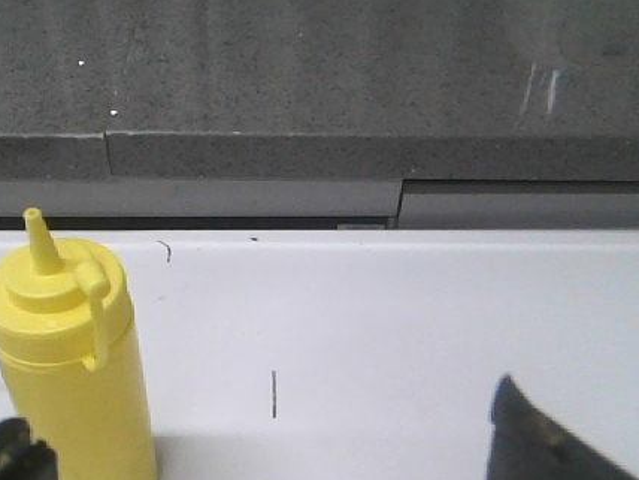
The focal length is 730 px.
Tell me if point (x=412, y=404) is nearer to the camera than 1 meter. yes
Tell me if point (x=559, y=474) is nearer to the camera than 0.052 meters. no
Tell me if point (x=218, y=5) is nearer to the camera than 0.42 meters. no
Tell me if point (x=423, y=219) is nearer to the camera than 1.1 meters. yes
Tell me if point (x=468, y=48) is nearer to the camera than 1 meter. yes
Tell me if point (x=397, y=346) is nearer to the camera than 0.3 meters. no
